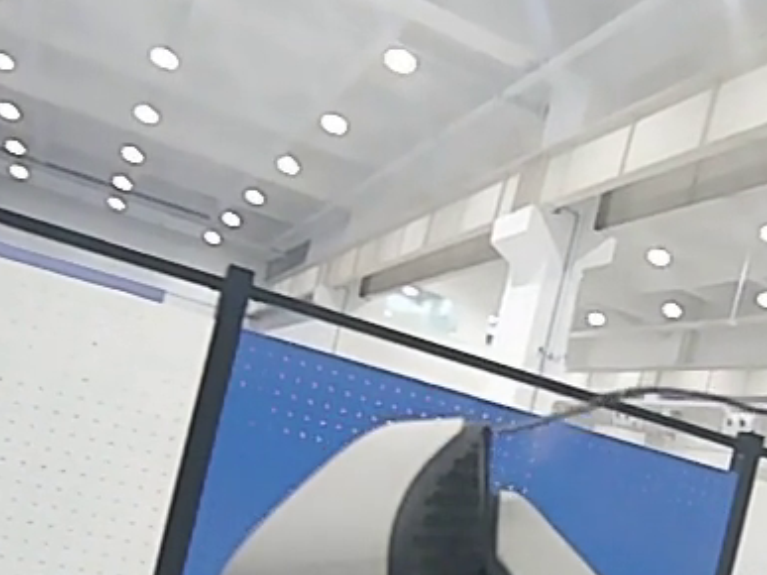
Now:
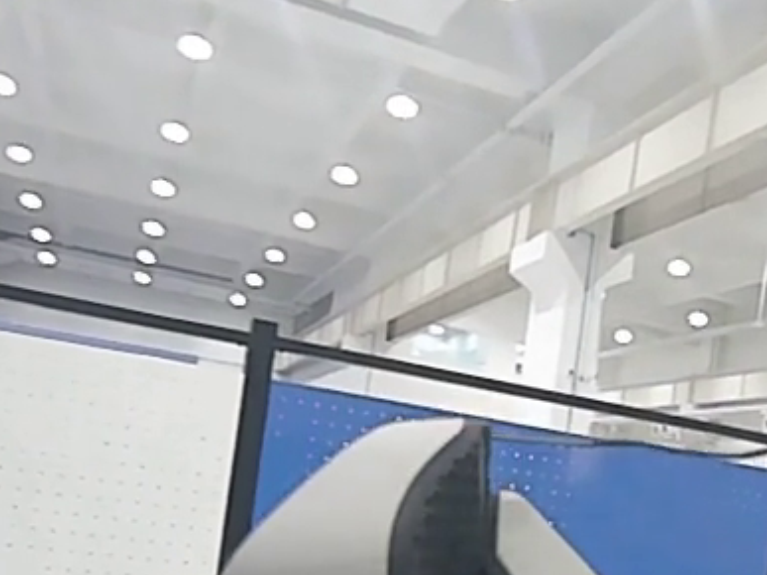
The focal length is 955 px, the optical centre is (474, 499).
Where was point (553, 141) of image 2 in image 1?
[548, 115]
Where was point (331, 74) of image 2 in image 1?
[332, 19]
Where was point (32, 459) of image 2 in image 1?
out of view
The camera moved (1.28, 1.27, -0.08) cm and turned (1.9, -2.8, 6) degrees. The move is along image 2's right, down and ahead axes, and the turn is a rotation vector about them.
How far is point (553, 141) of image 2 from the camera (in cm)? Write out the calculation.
Same point in image 1: (548, 115)
Lens distortion: small
Corrected for the turn = (548, 115) rotated by (-1.9, 2.8, -6) degrees = (555, 142)
Shift in x = 555 - 553 = 2 px, too small to triangulate
Estimated depth ≈ 644.2 cm
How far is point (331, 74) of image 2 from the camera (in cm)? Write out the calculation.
Same point in image 1: (332, 19)
Lens distortion: too large to triangulate
Estimated depth ≈ 597.0 cm
